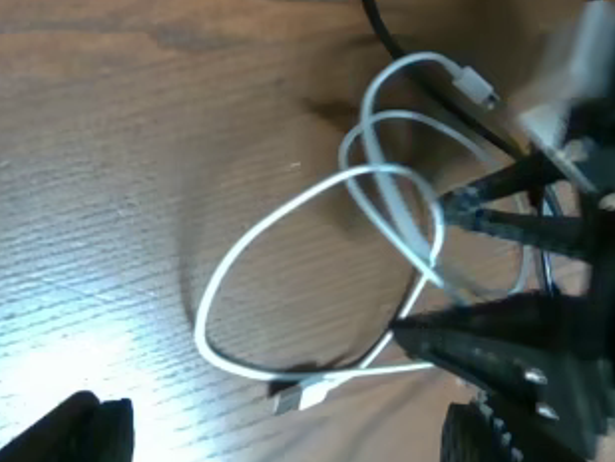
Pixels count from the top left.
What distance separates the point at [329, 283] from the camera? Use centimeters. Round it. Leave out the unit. 30
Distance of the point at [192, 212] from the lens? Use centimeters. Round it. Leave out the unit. 26
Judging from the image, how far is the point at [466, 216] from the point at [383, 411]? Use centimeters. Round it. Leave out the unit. 11
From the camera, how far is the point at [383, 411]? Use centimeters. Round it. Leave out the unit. 34
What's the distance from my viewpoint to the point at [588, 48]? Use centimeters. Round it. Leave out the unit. 17
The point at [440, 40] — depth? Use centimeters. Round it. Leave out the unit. 29
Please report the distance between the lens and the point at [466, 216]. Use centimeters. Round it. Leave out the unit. 28
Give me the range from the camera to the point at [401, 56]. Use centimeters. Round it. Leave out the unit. 28
